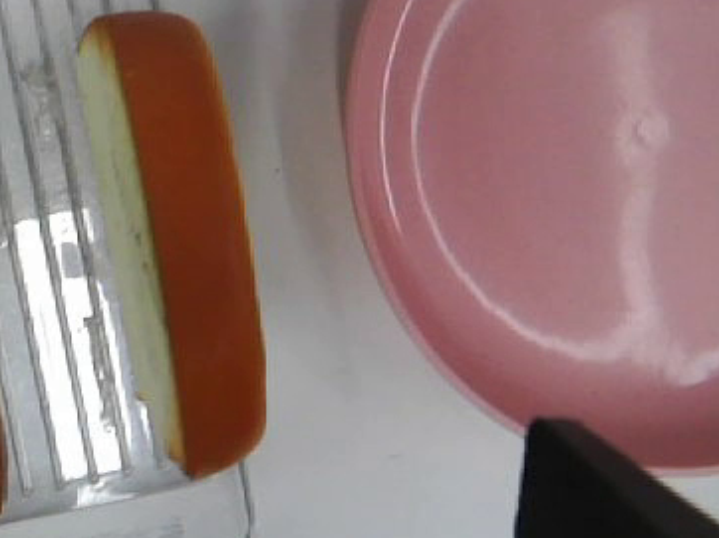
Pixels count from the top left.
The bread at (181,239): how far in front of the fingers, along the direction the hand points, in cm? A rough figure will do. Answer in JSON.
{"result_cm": 7}

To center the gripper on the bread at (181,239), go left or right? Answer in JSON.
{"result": "left"}

